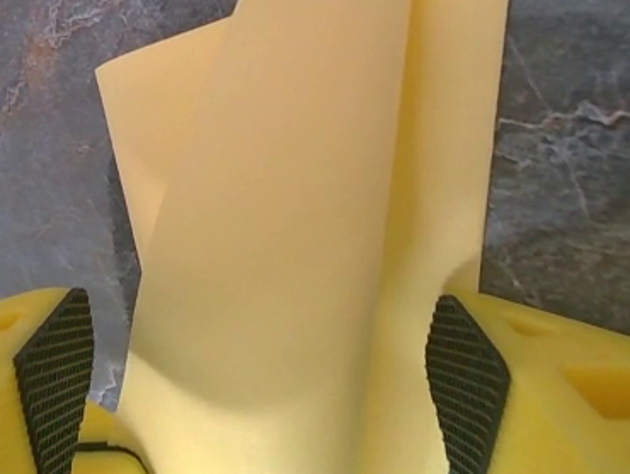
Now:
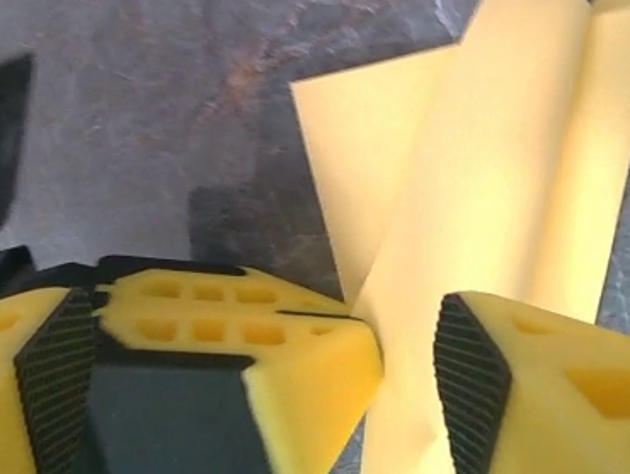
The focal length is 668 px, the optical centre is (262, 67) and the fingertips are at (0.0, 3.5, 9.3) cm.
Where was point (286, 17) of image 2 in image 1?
out of view
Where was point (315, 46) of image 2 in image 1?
[105, 12]
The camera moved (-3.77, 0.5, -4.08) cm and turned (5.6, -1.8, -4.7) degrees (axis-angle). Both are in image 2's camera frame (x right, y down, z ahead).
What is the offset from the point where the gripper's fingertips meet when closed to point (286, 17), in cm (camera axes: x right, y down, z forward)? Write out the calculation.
Match in image 1: out of view, so can't triangulate
Depth ≈ 17.0 cm
Right of the camera = (x - centre x) * depth / focal length = (286 - 262) * 17.0 / 668 = 0.6 cm
Down from the camera = (y - centre y) * depth / focal length = (17 - 67) * 17.0 / 668 = -1.3 cm
From the fingertips = (right, down, depth) - fingertips = (0.6, -1.3, 17.0) - (0.0, 3.5, 9.3) = (0.6, -4.8, 7.7) cm
Between the fingers? no
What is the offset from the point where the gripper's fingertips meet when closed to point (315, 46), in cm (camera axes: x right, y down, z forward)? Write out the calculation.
Match in image 1: (105, 12)
Lens distortion: small
Without the rotation = (105, 12) rotated by (-5.6, 1.8, 4.7) degrees = (130, 66)
Disparity in x = 130 - 315 = -185 px
Pixels from centre = 130 - 262 = -132 px
Depth = (focal length * move right - pixels from centre * move ahead) / disparity = (668 * (-3.77) - (-132) * (-4.08)) / (-185) = (-2518.36 - 538.56) / (-185) = -3056.92 / (-185) = 16.5 cm
Right of the camera = (x - centre x) * depth / focal length = (315 - 262) * 16.5 / 668 = 1.3 cm
Down from the camera = (y - centre y) * depth / focal length = (46 - 67) * 16.5 / 668 = -0.5 cm
From the fingertips = (right, down, depth) - fingertips = (1.3, -0.5, 16.5) - (0.0, 3.5, 9.3) = (1.3, -4.0, 7.2) cm
Between the fingers? no
